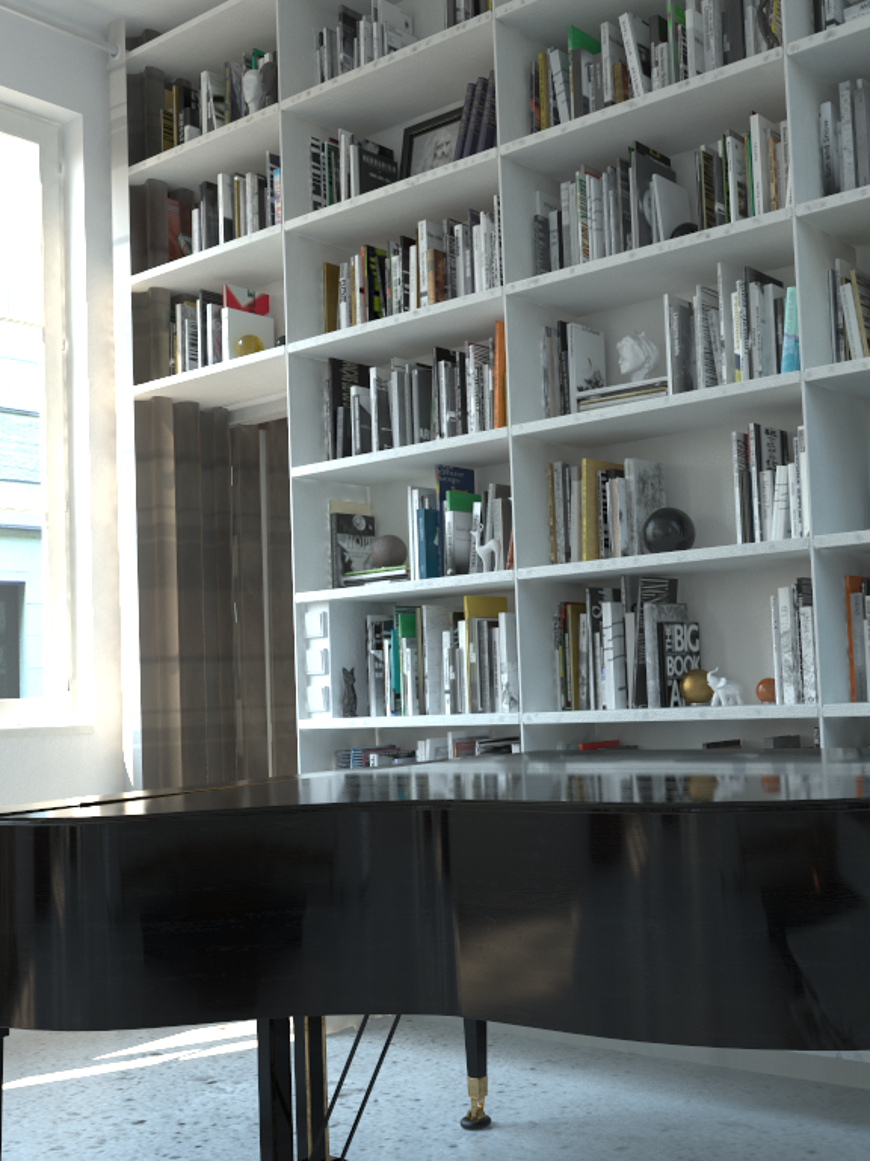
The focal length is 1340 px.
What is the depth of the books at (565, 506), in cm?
356.5
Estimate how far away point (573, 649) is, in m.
3.537
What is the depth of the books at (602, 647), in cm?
348.4
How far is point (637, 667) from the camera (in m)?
3.373
